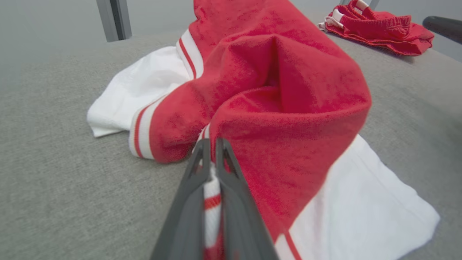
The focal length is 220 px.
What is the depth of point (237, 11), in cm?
16.8
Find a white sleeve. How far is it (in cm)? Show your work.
Position in the image: (157, 74)
Opposite edges: (91, 128), (178, 55)
Span in the image = sqrt((178 - 91)^2 + (128 - 55)^2) = 114 px
True span ≈ 10.0 cm
Distance = focal length * true span / span in the image = 220 * 10.0 / 114 = 19.3 cm
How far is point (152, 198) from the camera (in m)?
0.13
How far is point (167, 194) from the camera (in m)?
0.14
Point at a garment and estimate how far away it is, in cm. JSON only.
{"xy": [377, 29], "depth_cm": 32.3}
